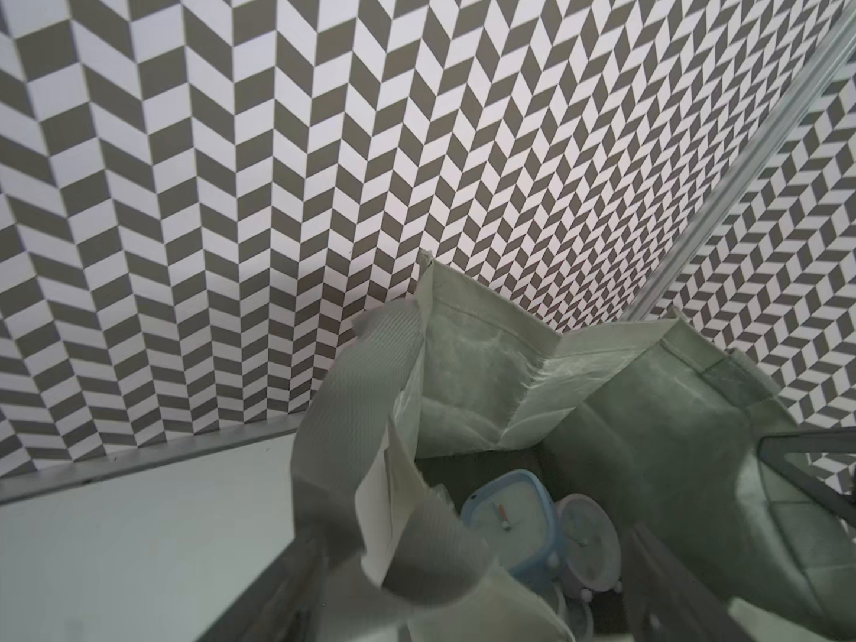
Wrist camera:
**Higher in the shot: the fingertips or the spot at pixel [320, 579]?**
the fingertips

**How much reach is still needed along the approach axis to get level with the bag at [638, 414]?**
~208 mm

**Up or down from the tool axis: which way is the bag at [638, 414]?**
down

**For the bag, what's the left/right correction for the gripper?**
173 mm right

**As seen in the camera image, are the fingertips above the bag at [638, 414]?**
no

